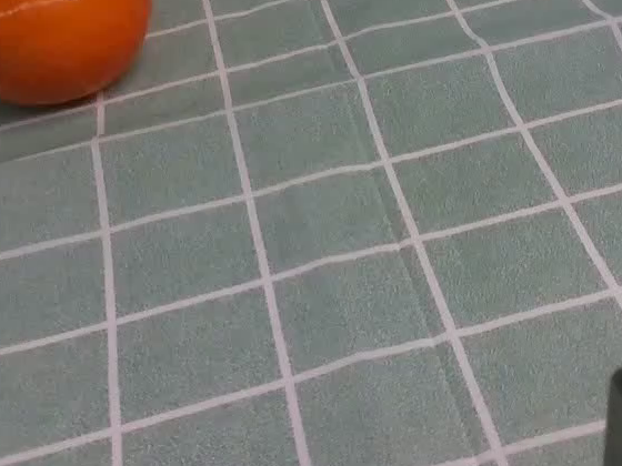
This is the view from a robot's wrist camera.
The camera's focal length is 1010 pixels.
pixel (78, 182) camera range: 13.7 inches
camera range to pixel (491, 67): 14.2 inches
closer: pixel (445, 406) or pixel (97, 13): pixel (445, 406)
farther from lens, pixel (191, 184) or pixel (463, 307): pixel (191, 184)
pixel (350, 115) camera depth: 13.9 inches
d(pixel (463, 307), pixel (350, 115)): 3.9 inches
